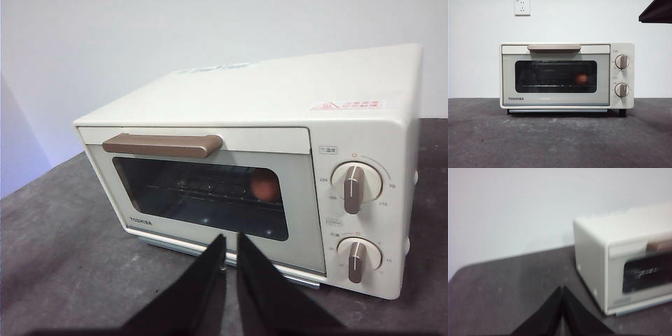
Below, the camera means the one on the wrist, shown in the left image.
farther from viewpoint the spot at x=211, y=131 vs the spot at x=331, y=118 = the spot at x=211, y=131
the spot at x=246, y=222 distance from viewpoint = 36.3 cm
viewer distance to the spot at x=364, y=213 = 25.0 cm
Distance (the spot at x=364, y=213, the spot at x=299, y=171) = 6.0 cm
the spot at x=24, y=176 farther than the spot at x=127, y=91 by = 24.5 cm
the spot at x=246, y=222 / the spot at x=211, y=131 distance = 13.0 cm
